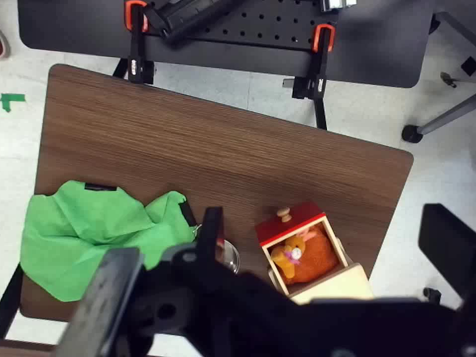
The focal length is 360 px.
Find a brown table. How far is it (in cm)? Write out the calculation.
Position in the image: (203, 153)
Edges: (40, 140), (386, 228)
Size in pixels = √((386 − 40)² + (228 − 140)²) = 357 px
Actual size ≈ 62.0 cm
Depth = focal length × actual size / size in pixels = 360 × 62.0 / 357 = 62.5 cm
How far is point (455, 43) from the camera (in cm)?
126.3
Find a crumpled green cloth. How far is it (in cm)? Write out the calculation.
Position in the image: (93, 237)
Edges: (20, 263), (180, 193)
Size in pixels = √((180 − 20)² + (263 − 193)²) = 175 px
Actual size ≈ 29.4 cm
Depth = focal length × actual size / size in pixels = 360 × 29.4 / 175 = 60.5 cm
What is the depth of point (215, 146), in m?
0.612
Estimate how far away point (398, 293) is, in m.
1.531
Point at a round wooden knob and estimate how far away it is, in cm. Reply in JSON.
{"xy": [283, 212], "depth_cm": 63.8}
